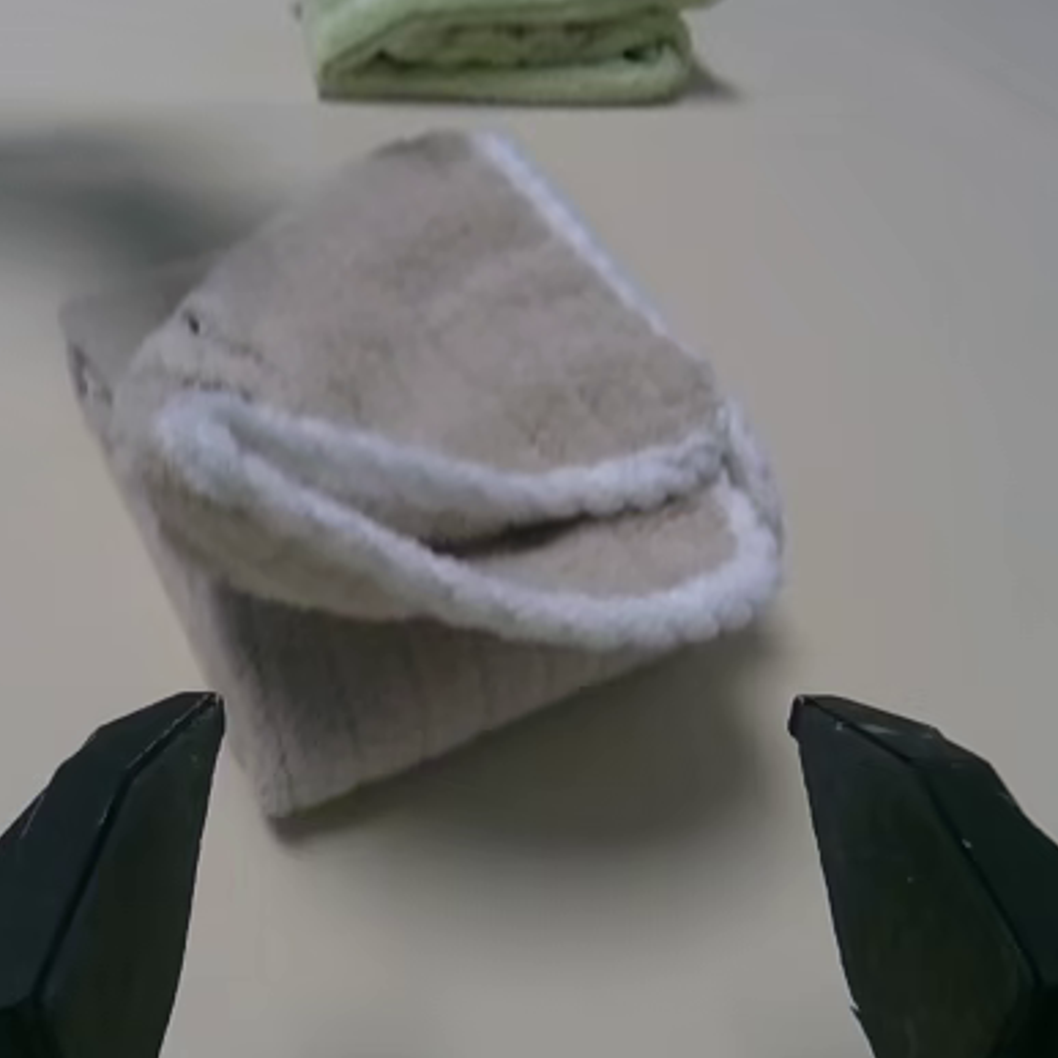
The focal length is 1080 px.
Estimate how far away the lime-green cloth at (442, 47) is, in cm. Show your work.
Physical span: about 15.0 cm
Opposite edges: (307, 47), (693, 47)
Span in the image = 693 - 307 = 386 px
Distance from the camera = focal length * physical span / span in the image = 1080 * 15.0 / 386 = 42.0 cm
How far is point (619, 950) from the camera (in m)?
0.185
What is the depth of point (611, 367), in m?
0.212
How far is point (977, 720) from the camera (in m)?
0.228
